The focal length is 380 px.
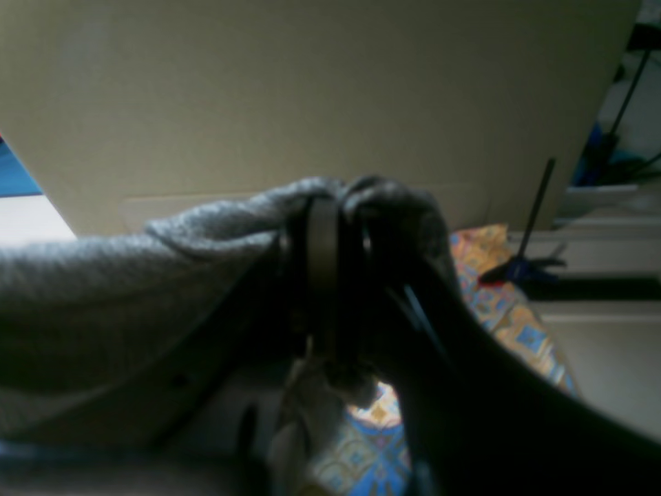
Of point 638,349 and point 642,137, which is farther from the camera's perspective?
point 642,137

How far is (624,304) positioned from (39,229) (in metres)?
0.954

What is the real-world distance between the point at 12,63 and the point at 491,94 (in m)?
0.527

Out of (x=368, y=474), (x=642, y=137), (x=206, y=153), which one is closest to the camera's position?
(x=368, y=474)

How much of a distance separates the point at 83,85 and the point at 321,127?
0.273 metres

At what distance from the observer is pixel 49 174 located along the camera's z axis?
52.9 centimetres

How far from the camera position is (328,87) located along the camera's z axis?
0.416 meters

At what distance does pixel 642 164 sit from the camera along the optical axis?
0.675 metres

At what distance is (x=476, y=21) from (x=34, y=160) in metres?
0.569

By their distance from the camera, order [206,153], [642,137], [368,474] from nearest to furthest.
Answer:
[368,474]
[206,153]
[642,137]

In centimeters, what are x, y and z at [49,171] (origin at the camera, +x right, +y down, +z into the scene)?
(-38.7, -10.6, 52.4)

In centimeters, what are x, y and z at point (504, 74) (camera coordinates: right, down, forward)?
(18.3, -18.3, 39.3)

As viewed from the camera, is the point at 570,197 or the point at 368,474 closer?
the point at 368,474

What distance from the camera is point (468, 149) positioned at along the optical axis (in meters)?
0.460

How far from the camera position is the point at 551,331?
18.06 inches

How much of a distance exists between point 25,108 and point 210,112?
0.223 m

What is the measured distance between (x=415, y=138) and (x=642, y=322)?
36.3cm

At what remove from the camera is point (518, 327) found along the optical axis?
1.524ft

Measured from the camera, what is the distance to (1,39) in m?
0.399

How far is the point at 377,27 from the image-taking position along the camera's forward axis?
371mm

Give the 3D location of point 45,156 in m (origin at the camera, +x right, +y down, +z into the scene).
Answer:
(-0.379, -0.121, 0.507)

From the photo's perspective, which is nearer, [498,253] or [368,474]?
[368,474]

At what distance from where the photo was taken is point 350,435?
1.274 ft
